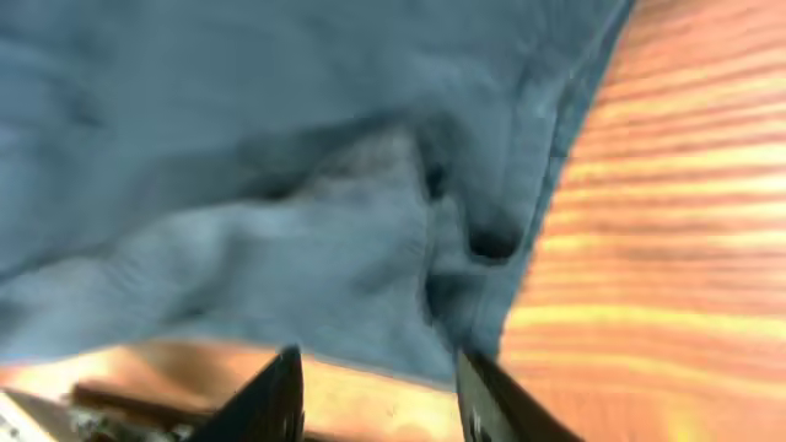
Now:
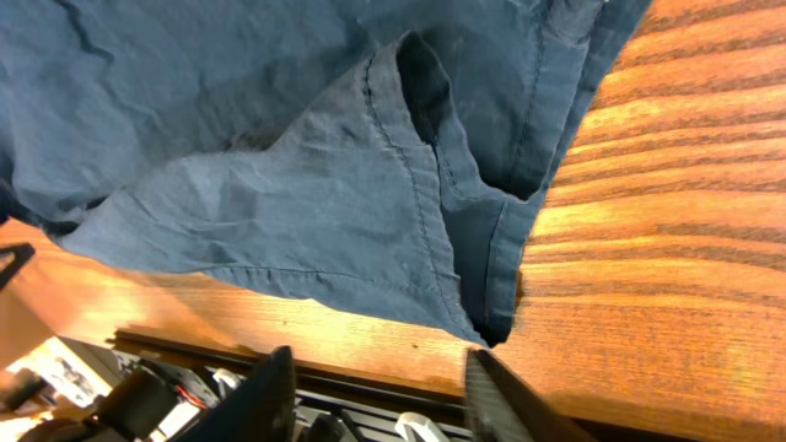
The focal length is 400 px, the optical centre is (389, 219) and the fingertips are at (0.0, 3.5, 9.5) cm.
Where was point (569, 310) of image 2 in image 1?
[535, 389]
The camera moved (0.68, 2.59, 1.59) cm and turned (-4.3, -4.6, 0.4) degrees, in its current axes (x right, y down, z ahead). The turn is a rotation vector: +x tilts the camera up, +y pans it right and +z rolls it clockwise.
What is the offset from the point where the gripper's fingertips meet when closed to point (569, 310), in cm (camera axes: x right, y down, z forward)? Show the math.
In image 1: (535, 389)
Lens distortion: small
Without the rotation = (535, 389) rotated by (4.3, 4.6, -0.4) degrees = (569, 358)
Disparity in y = 358 - 310 = 48 px
Pixels from centre = 358 - 219 = 139 px
Depth = (focal length × move down - pixels from centre × move ahead) / disparity = (400 × 2.59 - 139 × 1.59) / 48 = (1036 - 221.01) / 48 = 814.99 / 48 = 17.0 cm
Right of the camera = (x - centre x) × depth / focal length = (569 - 389) × 17.0 / 400 = 7.7 cm
Down from the camera = (y - centre y) × depth / focal length = (310 - 219) × 17.0 / 400 = 3.9 cm
From the fingertips = (right, down, depth) - fingertips = (7.7, 3.9, 17.0) - (0.0, 3.5, 9.5) = (7.7, 0.4, 7.5) cm
Between the fingers? no
